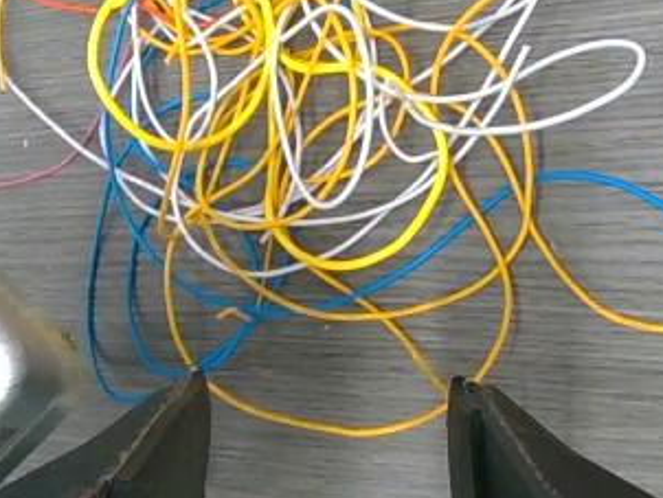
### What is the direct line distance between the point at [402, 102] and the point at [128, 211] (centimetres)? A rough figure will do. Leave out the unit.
11

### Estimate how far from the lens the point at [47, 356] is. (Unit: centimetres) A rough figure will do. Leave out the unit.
13

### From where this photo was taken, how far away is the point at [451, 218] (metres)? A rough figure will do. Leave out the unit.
0.26

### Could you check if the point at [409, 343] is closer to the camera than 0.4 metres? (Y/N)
Y

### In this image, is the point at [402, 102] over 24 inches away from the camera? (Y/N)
N

